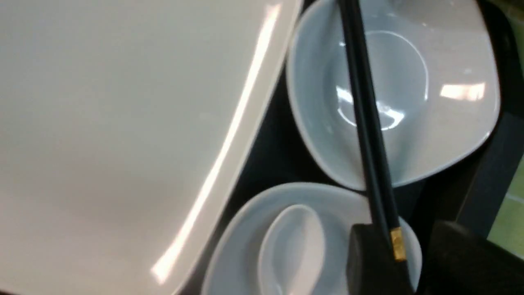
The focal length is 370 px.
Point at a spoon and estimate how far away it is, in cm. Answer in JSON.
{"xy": [292, 254], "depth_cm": 24.1}
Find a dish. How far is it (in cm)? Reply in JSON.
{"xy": [435, 79], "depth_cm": 25.5}
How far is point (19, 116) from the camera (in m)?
0.227
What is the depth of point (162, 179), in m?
0.241
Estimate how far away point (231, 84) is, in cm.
24.1
